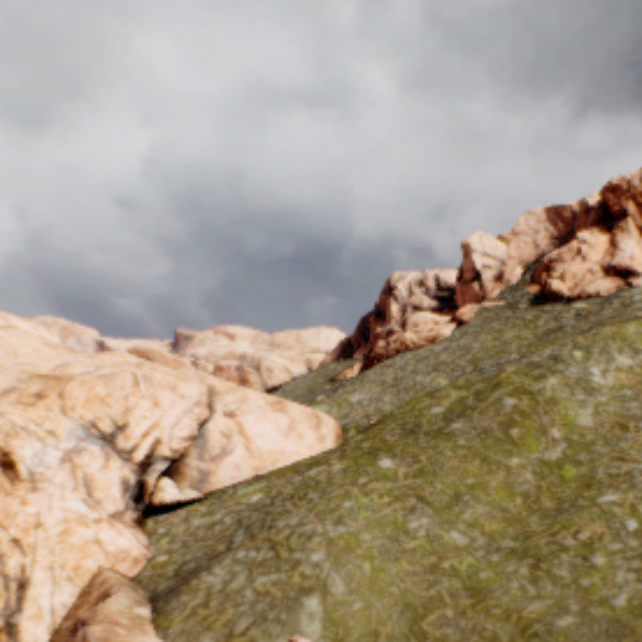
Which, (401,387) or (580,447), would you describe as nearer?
(580,447)

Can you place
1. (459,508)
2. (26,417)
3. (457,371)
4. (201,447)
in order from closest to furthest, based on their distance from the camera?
(459,508) < (26,417) < (201,447) < (457,371)

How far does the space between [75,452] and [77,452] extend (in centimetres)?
16

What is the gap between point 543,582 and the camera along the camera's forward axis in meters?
28.3

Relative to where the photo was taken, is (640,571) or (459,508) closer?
(640,571)

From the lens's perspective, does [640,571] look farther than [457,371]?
No

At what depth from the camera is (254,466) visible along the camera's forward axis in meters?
45.7

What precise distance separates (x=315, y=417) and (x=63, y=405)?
1601 centimetres

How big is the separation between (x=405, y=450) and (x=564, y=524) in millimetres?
10550

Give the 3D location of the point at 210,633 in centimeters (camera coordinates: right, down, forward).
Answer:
(-417, 1189, 2722)

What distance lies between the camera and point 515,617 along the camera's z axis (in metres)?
26.2

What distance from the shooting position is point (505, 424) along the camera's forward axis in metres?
41.8

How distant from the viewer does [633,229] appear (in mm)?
79432

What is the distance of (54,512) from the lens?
113 ft

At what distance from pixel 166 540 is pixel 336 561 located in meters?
11.3

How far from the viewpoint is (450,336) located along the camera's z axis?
261 feet

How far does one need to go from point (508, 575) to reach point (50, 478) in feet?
71.0

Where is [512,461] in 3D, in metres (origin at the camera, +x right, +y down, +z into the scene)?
(10.37, 7.63, 38.46)

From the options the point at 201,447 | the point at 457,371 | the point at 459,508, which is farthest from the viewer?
the point at 457,371

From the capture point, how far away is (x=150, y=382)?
44.2 metres

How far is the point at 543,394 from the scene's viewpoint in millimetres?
44409

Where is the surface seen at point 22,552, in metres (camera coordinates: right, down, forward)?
(-12.39, 9.92, 31.87)

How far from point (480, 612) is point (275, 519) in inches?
459
